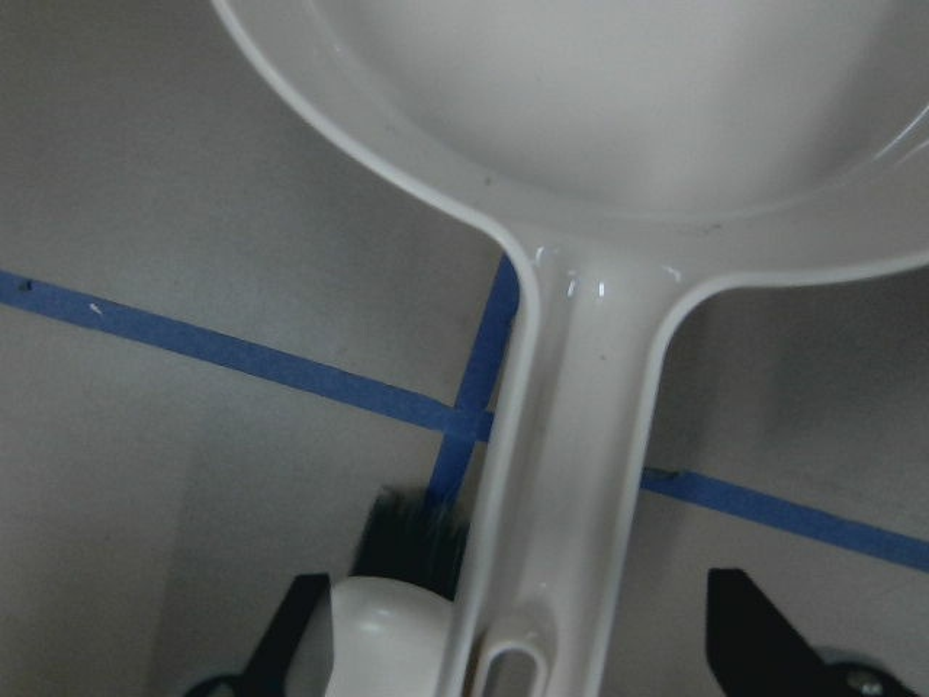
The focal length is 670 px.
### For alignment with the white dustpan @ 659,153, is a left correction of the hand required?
No

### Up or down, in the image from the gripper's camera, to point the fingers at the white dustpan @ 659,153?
Up

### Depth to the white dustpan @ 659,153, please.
Approx. 19.2 cm

